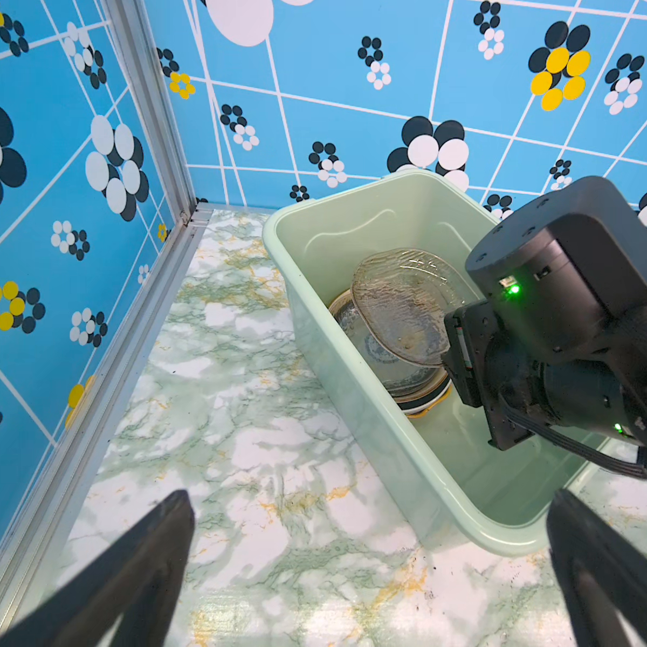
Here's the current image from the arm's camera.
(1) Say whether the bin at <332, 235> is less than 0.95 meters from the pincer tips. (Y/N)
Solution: Y.
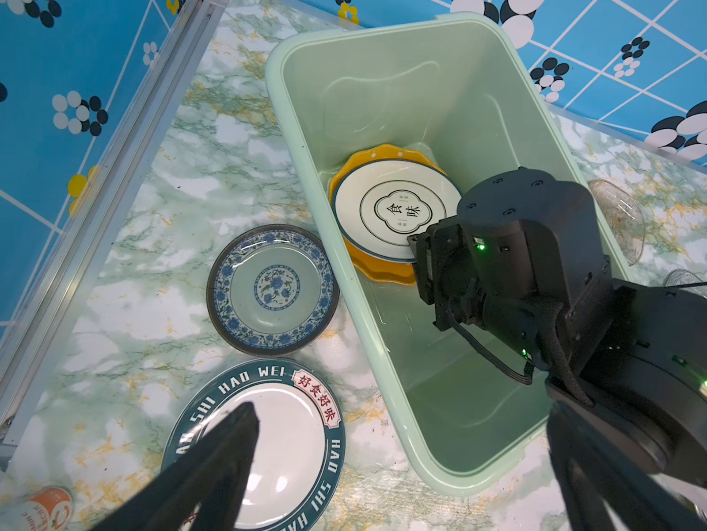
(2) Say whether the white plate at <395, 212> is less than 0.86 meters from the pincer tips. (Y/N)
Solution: Y.
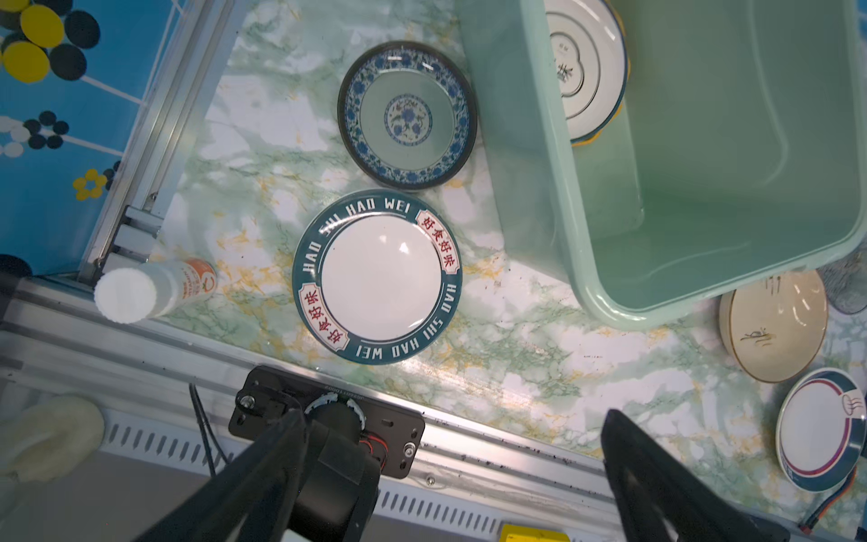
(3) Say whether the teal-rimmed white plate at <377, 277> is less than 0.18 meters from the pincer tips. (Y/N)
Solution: N.
